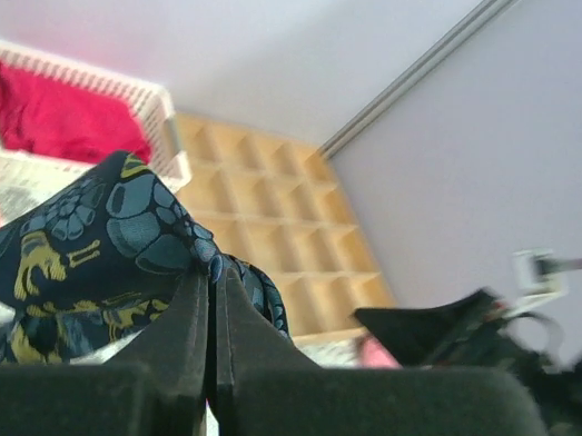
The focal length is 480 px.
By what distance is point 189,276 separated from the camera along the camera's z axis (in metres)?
0.133

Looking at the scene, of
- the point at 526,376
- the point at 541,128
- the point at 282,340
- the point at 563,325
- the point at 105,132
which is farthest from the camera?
the point at 541,128

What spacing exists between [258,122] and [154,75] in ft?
0.900

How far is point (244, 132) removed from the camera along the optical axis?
1003 millimetres

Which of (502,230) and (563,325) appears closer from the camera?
(563,325)

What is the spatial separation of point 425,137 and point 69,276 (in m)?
0.940

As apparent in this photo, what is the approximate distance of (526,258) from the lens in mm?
464

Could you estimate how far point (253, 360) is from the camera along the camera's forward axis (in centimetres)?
7.9

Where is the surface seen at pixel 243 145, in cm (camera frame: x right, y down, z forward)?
(-10.3, -15.2, 99.3)

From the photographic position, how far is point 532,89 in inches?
34.82

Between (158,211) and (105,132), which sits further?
(105,132)

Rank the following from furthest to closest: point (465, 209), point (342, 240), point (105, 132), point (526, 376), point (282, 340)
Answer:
point (342, 240) > point (465, 209) > point (105, 132) > point (526, 376) > point (282, 340)

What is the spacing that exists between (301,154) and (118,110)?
1.509 ft

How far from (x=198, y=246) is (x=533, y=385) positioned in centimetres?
40.4

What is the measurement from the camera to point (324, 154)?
1.161 m

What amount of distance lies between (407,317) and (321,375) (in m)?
0.441

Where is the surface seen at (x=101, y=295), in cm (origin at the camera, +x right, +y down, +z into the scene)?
(-6.2, 2.5, 15.0)

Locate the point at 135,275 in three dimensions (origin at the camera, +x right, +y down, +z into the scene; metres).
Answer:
(-0.048, 0.018, 0.143)

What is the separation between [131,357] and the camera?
0.078m

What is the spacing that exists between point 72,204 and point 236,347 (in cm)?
9.6

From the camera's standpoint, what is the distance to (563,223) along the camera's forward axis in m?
0.832

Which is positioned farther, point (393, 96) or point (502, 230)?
point (393, 96)

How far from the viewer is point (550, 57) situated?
0.871 m
